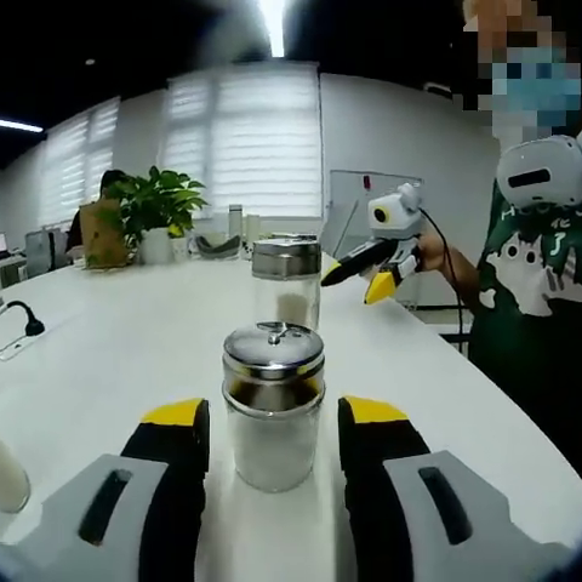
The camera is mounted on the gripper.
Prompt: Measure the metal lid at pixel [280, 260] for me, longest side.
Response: 5.1 centimetres

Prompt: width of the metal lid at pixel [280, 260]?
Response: 3.0 centimetres

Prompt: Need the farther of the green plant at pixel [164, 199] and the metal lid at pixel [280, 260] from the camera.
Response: The green plant

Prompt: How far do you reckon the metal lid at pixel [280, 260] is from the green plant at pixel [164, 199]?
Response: 76.7 centimetres

